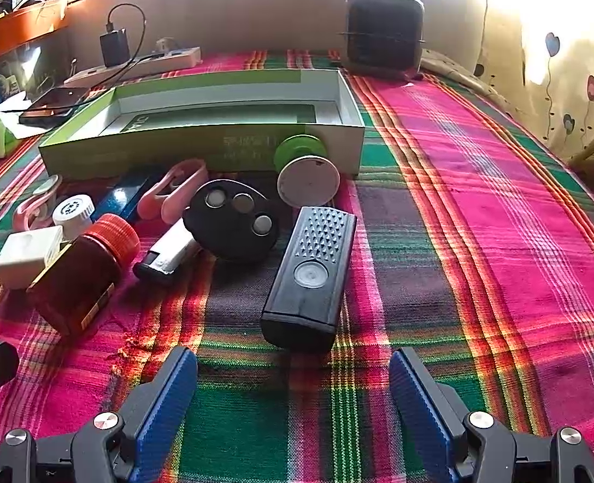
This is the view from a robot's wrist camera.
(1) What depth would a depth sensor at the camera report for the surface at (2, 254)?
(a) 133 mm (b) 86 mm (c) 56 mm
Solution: a
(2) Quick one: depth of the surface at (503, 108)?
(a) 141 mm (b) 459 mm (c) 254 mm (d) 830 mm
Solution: b
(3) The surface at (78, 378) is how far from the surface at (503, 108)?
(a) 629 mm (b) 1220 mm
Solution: a
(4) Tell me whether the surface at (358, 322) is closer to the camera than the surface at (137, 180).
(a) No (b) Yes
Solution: b
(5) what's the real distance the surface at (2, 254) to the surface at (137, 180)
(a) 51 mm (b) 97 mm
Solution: b
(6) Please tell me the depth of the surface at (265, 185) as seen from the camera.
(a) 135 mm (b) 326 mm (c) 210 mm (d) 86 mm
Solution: c
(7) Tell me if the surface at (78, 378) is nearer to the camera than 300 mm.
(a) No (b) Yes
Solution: b
